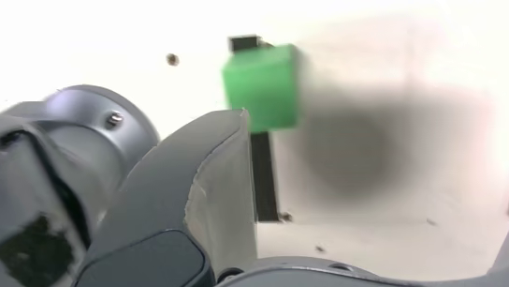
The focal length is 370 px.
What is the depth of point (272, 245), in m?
0.31
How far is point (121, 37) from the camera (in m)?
0.24
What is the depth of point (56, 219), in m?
0.20
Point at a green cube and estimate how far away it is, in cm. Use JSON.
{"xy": [258, 75], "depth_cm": 20.2}
